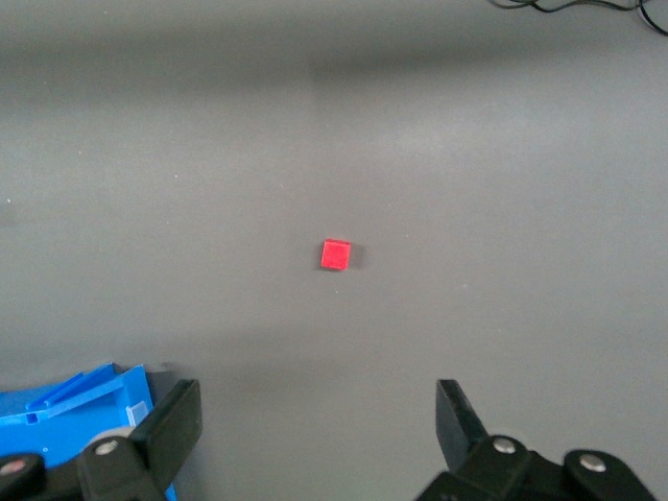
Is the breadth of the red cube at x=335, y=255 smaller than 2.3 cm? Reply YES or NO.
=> NO
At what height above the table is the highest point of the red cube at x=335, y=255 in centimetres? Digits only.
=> 4.0
